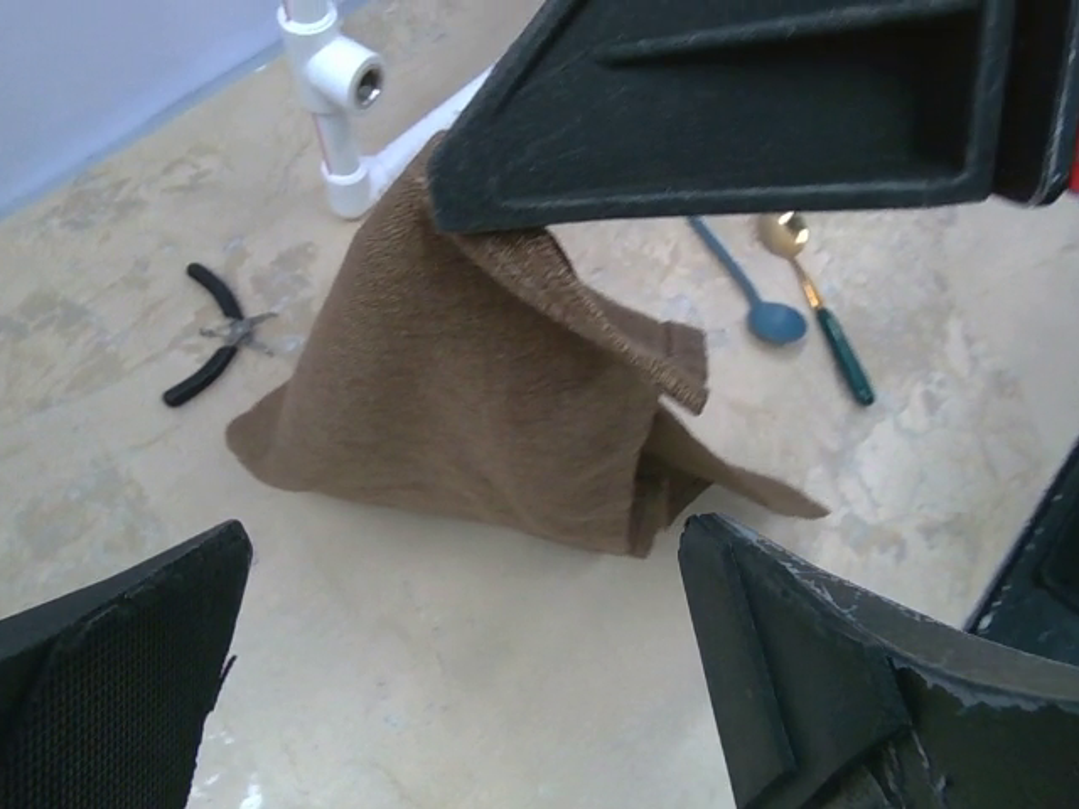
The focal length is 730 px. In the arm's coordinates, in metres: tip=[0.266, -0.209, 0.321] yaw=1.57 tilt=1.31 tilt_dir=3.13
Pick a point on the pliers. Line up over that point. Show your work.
Pliers: pixel (236, 332)
Spot straight below the gripper: (474, 696)
Gap right in the image ≈ -0.174 m
Gap up in the image ≈ 0.237 m
Image right, in the arm's axes = (cos(yaw), sin(yaw)) = (cos(1.57), sin(1.57)) = (0.001, 1.000)
Image up, in the arm's axes = (-sin(yaw), cos(yaw)) = (-1.000, 0.001)
Move = gap right × image right + gap up × image up = -0.174 × (0.001, 1.000) + 0.237 × (-1.000, 0.001) = (-0.237, -0.174) m
New position = tip + move = (0.266, -0.209) + (-0.237, -0.174) = (0.029, -0.383) m
Length of the move = √((-0.237)² + (-0.174)²) = 0.294 m
Lined up before moving (within 0.02 m)? 0.294 ≥ 0.02, so no
